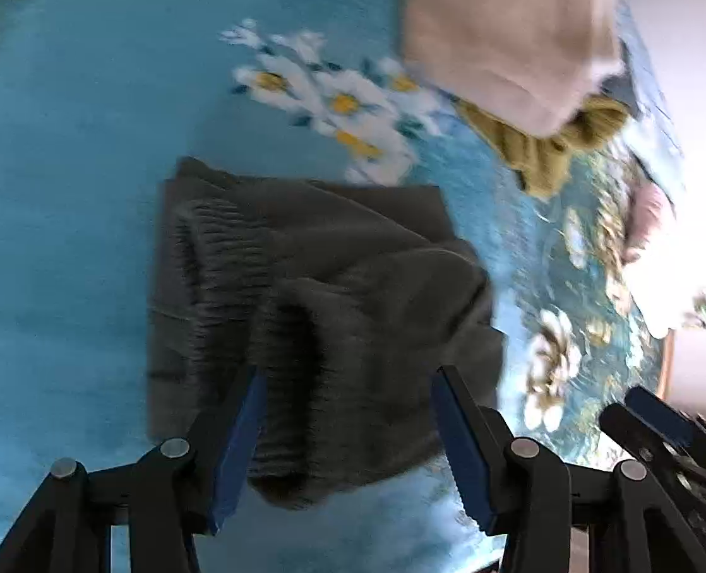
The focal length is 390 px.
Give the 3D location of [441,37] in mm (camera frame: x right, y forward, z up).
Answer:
(86, 311, 238)

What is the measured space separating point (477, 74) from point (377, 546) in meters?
0.439

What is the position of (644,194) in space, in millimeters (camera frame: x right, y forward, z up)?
(593, 608, 179)

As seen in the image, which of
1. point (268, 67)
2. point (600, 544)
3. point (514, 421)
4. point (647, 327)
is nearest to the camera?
point (600, 544)

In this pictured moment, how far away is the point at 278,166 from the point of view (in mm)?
260

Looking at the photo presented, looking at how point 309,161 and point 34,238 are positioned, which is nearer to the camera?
point 34,238

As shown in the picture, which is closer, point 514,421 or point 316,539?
point 316,539

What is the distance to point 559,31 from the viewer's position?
11.15 inches

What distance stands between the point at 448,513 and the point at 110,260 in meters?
0.358

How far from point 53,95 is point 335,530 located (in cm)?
37.5

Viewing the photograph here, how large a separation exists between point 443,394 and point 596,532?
61 mm

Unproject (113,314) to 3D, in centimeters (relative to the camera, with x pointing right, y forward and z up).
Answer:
(-14.1, 19.8, -1.8)

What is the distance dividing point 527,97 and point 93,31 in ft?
1.214

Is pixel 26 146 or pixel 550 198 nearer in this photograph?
pixel 26 146

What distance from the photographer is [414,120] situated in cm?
33.0

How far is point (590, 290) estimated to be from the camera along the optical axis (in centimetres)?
48.9

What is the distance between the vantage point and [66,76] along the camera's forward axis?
0.171 meters

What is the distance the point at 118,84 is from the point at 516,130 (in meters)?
0.375

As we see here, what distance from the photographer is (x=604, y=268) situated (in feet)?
1.702

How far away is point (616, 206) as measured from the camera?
0.567 meters

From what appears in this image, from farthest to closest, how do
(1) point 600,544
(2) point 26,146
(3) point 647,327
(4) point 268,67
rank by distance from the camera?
(3) point 647,327, (4) point 268,67, (2) point 26,146, (1) point 600,544

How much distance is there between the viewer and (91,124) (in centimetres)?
18.5

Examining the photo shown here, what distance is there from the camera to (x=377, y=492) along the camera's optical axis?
292mm
